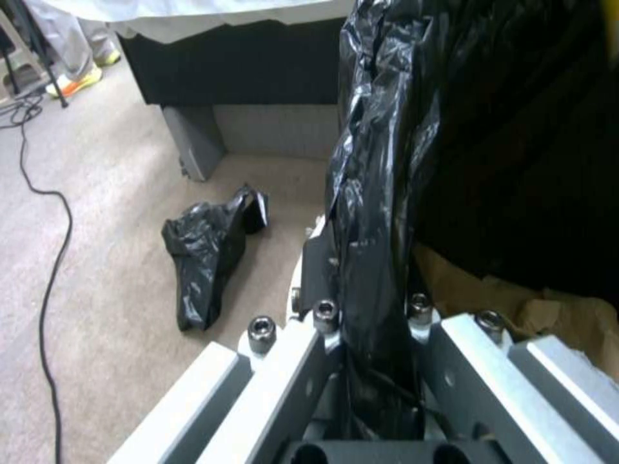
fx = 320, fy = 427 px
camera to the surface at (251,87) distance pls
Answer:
~63.5 cm
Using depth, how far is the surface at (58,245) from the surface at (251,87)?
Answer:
~62.1 cm
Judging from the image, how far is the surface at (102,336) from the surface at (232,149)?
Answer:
~50.2 cm
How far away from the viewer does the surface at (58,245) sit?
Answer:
~81.9 cm
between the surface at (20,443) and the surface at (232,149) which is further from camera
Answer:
The surface at (232,149)
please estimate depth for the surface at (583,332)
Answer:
~22.0 cm
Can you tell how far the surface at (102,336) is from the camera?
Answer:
~61.6 cm
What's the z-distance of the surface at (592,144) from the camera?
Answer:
~18.4 cm
